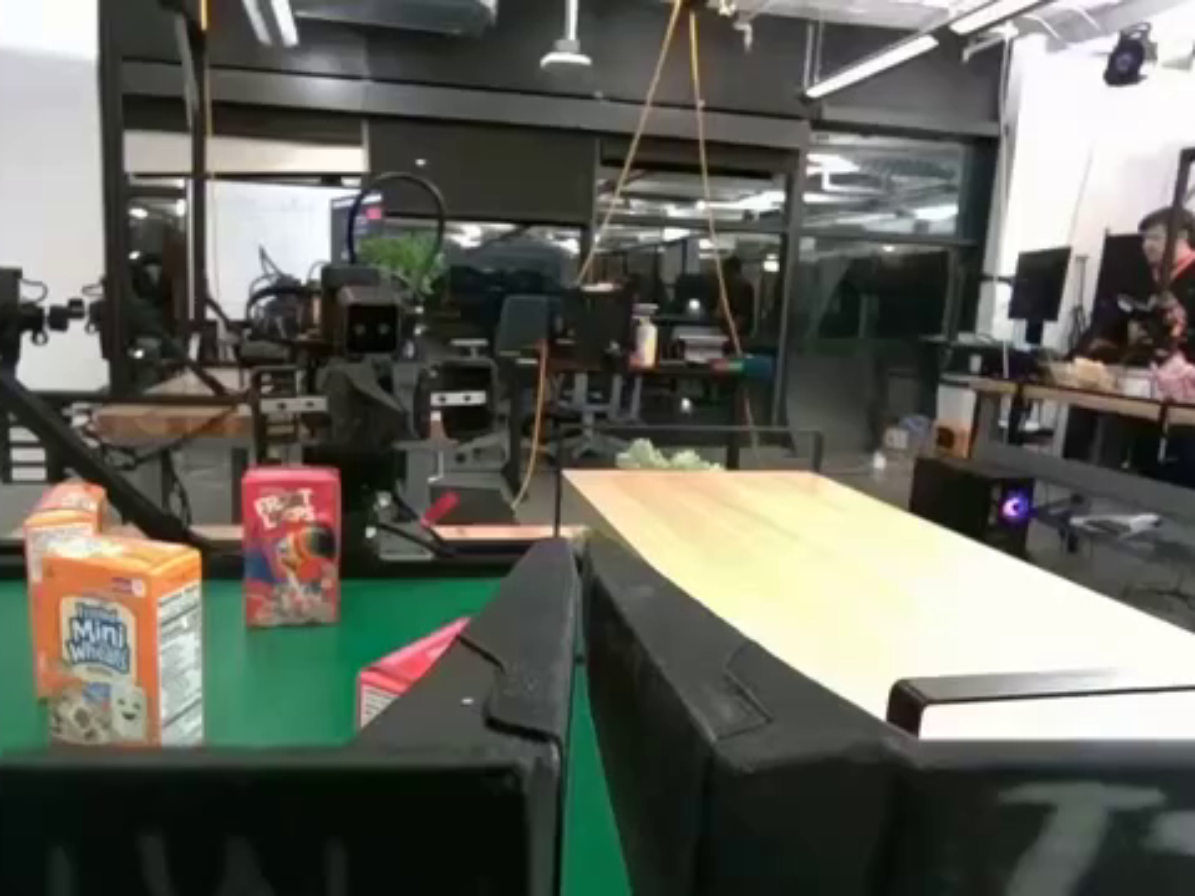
A card covers exactly one half of the image, right or left. Which half must it be if the part of the orange box @ (68, 511) is showing?
Answer:
Right
If I push the pink-red box @ (290, 494) from its left side, will it move away from the centre or toward the centre of the photo?
Answer:
Toward the centre
